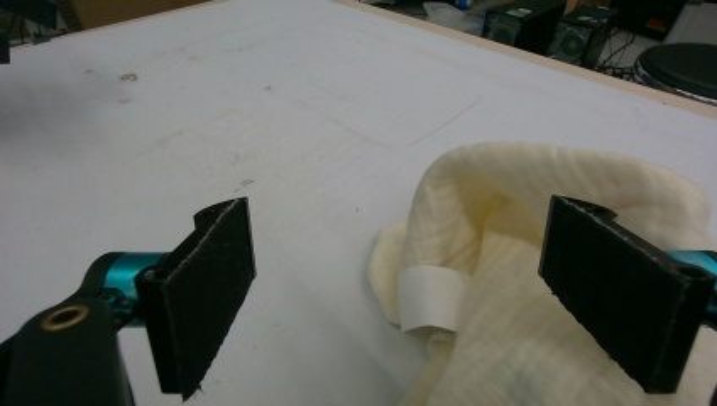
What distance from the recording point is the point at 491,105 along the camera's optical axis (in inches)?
13.45

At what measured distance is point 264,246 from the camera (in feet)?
0.722

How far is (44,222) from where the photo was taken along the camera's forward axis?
0.775 feet

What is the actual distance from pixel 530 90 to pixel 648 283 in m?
0.344

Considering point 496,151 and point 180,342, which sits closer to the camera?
point 180,342

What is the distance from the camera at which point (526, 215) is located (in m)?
0.158

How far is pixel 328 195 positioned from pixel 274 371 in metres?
0.120

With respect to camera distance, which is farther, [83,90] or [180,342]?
[83,90]

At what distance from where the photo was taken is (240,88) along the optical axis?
1.209ft

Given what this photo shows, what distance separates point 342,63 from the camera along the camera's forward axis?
0.412 m

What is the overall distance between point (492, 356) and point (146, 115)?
0.341m

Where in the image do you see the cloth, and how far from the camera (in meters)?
(523, 229), 0.160 meters

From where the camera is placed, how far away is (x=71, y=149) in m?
0.295

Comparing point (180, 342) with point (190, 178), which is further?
point (190, 178)

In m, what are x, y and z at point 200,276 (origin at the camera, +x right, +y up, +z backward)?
(-0.032, -0.015, -0.073)

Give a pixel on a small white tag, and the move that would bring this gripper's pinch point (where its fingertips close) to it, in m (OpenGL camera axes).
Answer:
(430, 298), offset (0.022, -0.034, -0.044)

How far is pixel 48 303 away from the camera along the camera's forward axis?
193mm

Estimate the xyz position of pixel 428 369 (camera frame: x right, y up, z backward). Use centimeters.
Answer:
(3.2, -7.5, -16.5)

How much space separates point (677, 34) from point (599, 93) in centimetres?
149.5
